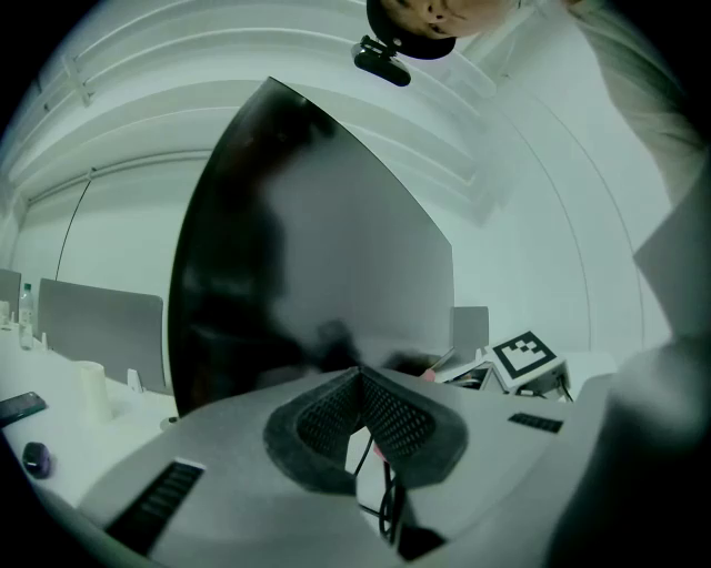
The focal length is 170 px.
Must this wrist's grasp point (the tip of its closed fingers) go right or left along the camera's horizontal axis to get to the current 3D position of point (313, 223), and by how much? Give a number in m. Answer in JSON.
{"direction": "left", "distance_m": 0.043}

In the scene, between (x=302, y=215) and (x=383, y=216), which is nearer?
(x=302, y=215)

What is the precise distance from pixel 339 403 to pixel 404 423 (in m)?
0.04

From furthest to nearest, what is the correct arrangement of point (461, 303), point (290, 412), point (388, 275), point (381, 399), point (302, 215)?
point (461, 303)
point (388, 275)
point (302, 215)
point (381, 399)
point (290, 412)

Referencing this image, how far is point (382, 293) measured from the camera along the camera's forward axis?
18.5 cm

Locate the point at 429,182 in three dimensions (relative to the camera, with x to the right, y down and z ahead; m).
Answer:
(0.409, -0.567, 0.805)

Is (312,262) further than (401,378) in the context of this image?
Yes

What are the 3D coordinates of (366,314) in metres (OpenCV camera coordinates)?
(0.010, 0.030, 0.163)

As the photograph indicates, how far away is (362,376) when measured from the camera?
98mm

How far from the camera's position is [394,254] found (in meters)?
0.21

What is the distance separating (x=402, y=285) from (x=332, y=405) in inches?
6.81

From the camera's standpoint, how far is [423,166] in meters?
0.80

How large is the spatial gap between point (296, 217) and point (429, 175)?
1.00 m

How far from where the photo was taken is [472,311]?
0.65 meters

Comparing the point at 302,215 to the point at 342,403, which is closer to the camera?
the point at 342,403

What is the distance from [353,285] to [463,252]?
2.928ft

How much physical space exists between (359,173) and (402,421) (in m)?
0.22

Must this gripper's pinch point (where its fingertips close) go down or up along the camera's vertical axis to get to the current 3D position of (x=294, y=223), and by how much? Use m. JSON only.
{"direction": "up", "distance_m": 0.102}

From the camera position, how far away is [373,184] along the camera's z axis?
0.614 feet

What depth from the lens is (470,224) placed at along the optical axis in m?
0.88

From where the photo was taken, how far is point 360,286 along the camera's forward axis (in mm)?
160

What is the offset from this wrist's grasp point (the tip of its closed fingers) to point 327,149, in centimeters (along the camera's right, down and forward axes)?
(-3.7, -19.1, 3.3)

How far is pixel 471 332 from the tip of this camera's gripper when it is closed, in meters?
0.73

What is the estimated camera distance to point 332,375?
0.310 ft

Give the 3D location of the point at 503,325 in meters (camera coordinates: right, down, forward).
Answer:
(0.872, 0.244, 0.785)

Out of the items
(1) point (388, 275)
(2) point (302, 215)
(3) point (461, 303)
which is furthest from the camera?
(3) point (461, 303)
